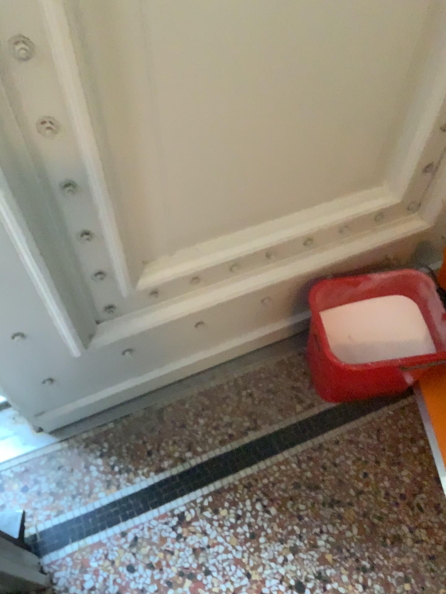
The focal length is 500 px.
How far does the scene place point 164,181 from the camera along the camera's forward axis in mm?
798

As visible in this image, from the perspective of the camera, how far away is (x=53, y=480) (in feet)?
3.79

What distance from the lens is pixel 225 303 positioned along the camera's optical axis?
1139 millimetres

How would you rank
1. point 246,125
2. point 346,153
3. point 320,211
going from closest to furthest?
1. point 246,125
2. point 346,153
3. point 320,211

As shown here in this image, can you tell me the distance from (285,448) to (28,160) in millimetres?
886

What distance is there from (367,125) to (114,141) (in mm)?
456

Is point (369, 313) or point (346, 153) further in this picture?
point (369, 313)

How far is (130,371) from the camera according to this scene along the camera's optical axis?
1.19 meters

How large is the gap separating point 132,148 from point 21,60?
198 mm

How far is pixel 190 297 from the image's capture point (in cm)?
105

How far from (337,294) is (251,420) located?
38cm

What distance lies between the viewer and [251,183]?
0.88 metres

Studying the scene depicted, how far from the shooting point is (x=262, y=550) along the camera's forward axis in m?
1.08

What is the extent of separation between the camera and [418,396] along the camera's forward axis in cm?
125

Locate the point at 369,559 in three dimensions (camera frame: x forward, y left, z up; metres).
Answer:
(1.07, -0.32, -0.58)

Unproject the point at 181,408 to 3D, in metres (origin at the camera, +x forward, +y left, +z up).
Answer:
(1.26, 0.10, -0.30)

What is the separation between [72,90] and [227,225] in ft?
1.39

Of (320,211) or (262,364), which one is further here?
(262,364)

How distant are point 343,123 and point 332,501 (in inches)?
32.3

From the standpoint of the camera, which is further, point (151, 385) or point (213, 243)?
point (151, 385)

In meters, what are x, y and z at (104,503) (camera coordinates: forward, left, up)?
(1.13, 0.27, -0.48)

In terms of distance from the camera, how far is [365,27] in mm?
720

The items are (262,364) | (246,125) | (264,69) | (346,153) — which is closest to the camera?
(264,69)
